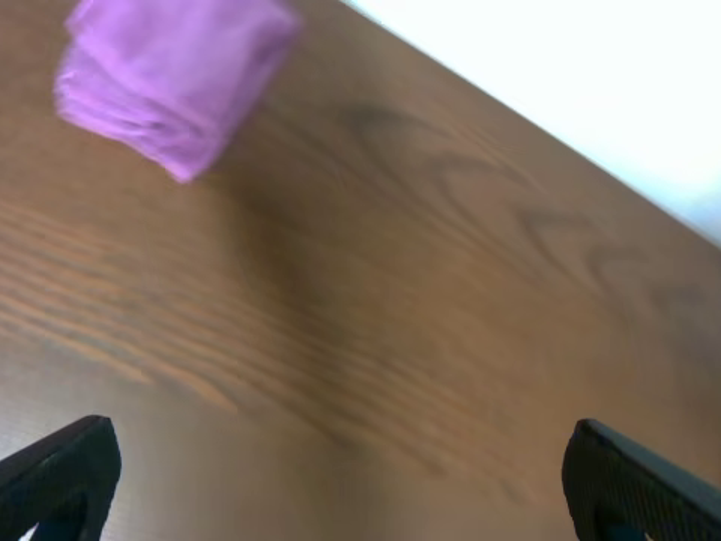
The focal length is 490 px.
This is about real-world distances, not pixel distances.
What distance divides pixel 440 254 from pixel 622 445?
359mm

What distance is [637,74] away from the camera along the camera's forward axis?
0.44 meters

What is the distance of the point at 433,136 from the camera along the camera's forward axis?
45.2 centimetres

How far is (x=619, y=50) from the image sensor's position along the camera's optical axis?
42.7cm

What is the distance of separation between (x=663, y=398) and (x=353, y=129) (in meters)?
0.43

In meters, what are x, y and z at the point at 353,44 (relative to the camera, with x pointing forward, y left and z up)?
(0.429, 0.007, 0.199)

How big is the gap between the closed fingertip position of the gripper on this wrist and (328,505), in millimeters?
302

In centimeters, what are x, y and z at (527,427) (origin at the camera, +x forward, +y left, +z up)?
(45.1, -15.2, -14.3)

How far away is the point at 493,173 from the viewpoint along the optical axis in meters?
0.48

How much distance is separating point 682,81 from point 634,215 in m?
0.16

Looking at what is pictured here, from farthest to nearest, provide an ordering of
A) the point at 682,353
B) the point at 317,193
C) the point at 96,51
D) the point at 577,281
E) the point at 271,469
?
the point at 682,353
the point at 577,281
the point at 317,193
the point at 271,469
the point at 96,51

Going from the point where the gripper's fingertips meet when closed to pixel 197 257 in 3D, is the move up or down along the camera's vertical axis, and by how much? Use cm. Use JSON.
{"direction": "up", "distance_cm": 4.3}

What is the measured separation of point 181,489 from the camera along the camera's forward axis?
32.0 cm

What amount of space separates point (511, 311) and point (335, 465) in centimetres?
21.4

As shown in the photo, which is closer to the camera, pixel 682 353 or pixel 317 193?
pixel 317 193

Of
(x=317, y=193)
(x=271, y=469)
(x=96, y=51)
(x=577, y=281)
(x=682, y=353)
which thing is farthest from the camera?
(x=682, y=353)

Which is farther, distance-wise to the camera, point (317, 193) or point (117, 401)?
point (317, 193)

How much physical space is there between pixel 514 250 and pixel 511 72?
0.552 ft

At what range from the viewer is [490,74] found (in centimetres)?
47.4

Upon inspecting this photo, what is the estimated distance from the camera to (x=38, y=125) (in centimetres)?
31.2

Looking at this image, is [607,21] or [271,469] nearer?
[271,469]

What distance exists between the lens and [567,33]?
42.2 cm

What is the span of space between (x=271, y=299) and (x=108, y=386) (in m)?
0.12

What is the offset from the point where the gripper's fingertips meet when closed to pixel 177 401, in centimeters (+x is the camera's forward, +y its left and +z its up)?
(23.2, 11.9, -5.6)

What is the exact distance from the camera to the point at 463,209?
45.5 centimetres

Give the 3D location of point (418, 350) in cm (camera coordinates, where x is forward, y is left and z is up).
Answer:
(41.3, -4.8, -6.8)

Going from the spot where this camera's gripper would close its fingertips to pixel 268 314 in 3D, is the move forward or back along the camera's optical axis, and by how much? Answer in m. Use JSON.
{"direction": "forward", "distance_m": 0.267}
